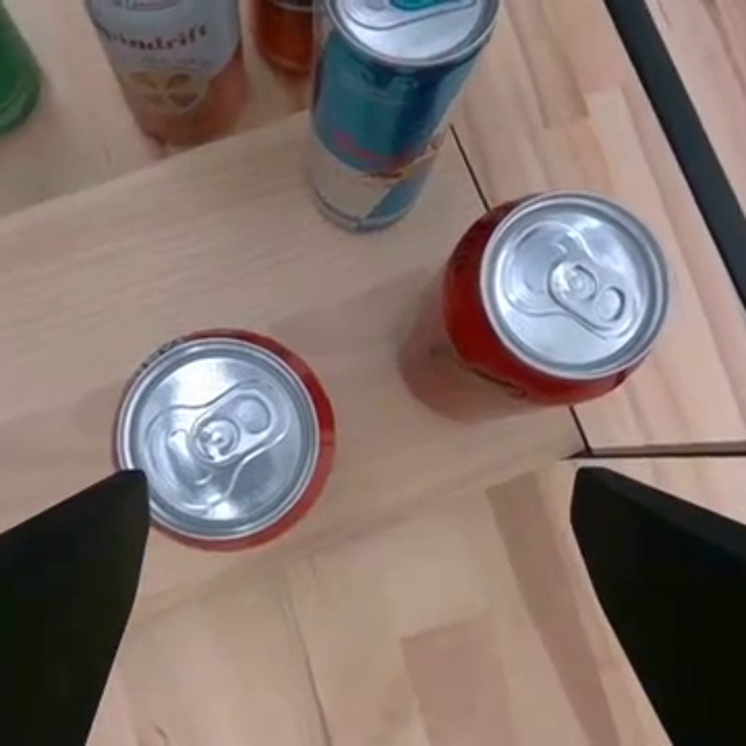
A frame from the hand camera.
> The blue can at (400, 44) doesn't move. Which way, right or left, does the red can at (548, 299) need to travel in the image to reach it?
left
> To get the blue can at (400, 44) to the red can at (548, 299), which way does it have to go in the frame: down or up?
down
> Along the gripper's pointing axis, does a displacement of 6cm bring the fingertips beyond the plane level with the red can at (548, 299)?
no
